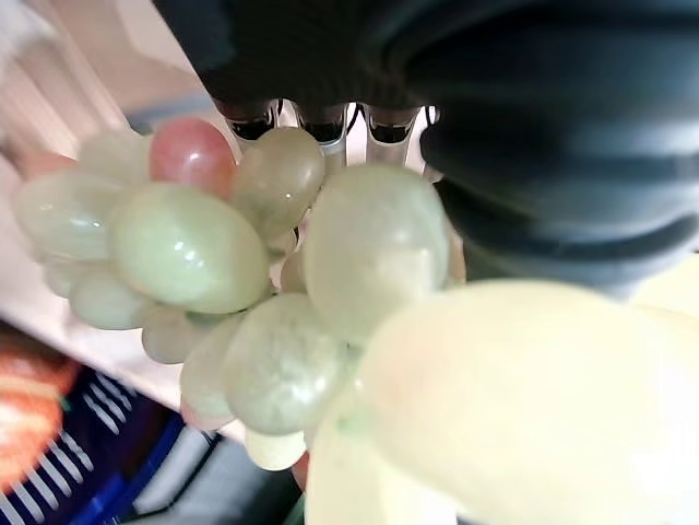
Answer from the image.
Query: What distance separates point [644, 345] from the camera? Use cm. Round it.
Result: About 7 centimetres
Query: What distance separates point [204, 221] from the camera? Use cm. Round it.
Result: About 8 centimetres
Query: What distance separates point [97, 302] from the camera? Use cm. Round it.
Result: About 9 centimetres
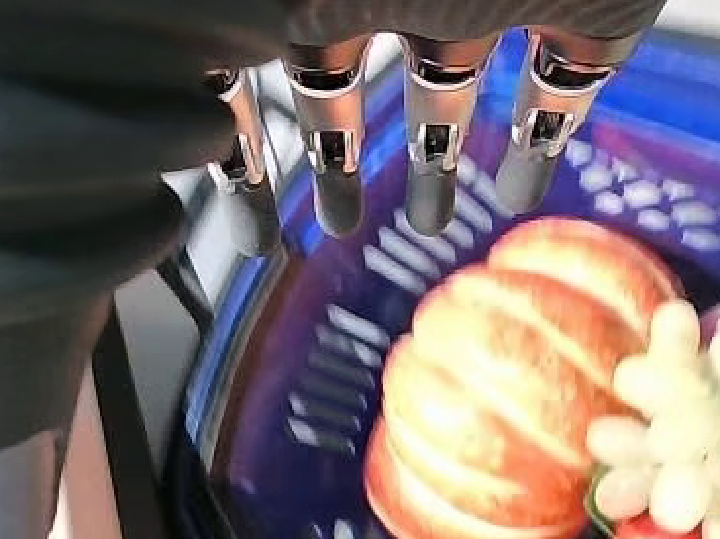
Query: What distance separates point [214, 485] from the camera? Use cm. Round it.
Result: About 32 centimetres
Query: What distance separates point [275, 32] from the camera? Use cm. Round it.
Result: About 7 centimetres
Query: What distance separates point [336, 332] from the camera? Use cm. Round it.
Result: About 38 centimetres
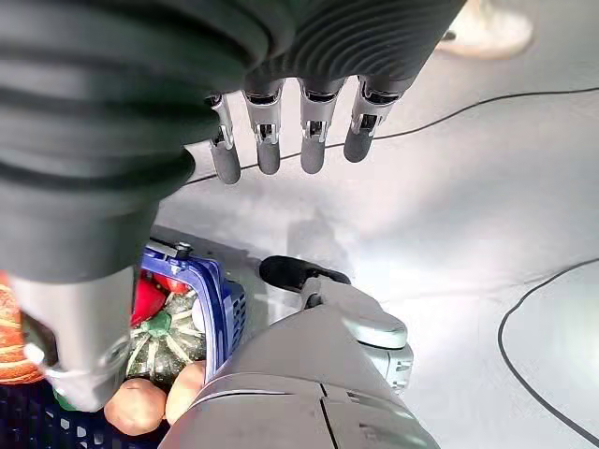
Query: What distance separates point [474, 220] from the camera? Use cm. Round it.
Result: About 59 centimetres
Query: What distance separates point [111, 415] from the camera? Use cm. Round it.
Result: About 45 centimetres
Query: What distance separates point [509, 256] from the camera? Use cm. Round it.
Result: About 58 centimetres
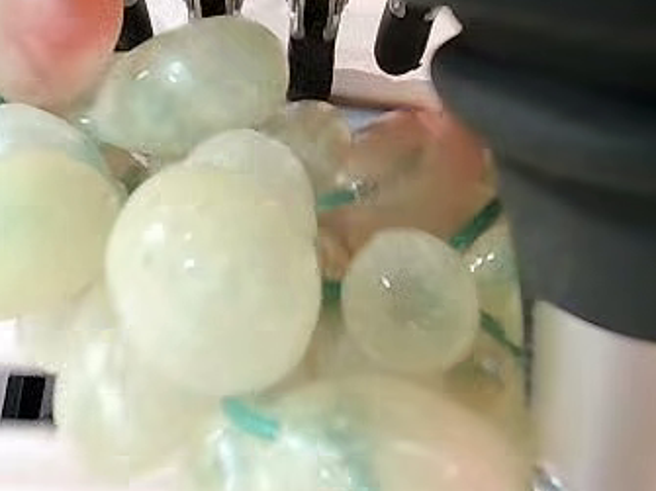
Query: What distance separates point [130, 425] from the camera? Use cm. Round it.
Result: About 9 centimetres
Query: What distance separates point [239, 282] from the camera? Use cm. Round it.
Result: About 8 centimetres
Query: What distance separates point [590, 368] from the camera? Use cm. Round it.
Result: About 7 centimetres
